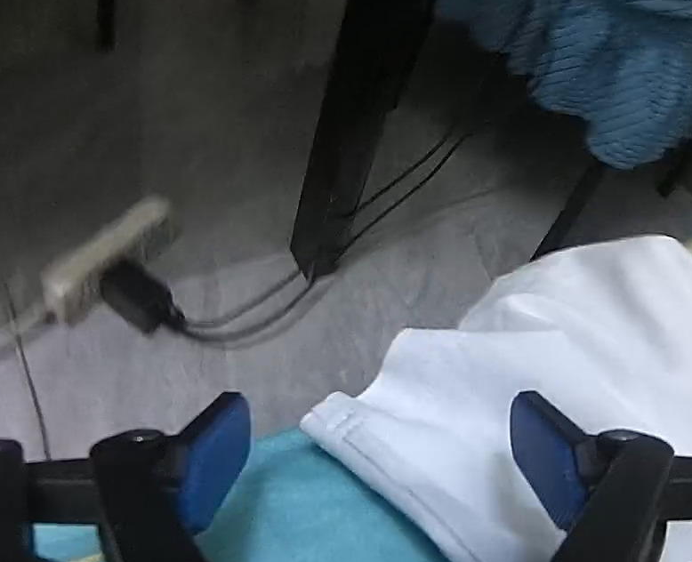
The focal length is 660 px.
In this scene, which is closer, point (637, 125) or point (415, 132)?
point (637, 125)

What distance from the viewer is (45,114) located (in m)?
0.801

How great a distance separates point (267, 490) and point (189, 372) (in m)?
0.451

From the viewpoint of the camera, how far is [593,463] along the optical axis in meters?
0.093

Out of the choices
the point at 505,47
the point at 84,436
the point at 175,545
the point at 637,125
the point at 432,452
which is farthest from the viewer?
the point at 505,47

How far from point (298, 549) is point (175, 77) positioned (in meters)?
0.844

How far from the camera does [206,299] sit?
0.679 metres

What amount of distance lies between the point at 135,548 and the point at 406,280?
2.266 ft

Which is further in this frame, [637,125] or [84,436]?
[637,125]

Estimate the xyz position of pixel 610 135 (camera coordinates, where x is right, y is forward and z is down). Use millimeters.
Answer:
(279, 649, -153)

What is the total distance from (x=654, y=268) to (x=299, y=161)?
65.1 cm

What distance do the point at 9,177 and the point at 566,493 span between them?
30.78 inches

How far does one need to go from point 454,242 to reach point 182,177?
0.340 meters

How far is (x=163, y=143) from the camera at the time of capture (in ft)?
2.653

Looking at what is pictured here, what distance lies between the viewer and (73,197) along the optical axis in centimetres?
72.6

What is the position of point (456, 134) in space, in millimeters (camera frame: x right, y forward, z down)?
(155, 909, -206)

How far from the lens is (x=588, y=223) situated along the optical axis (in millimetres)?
870

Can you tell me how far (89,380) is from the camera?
0.591 metres

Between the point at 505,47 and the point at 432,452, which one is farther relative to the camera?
the point at 505,47

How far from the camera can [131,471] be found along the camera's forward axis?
8.3cm

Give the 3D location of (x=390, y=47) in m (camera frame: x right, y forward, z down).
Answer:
(0.036, 0.526, -0.194)

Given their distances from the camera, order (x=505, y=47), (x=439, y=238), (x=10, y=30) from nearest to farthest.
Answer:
1. (x=505, y=47)
2. (x=439, y=238)
3. (x=10, y=30)

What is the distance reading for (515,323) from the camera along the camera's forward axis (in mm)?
197
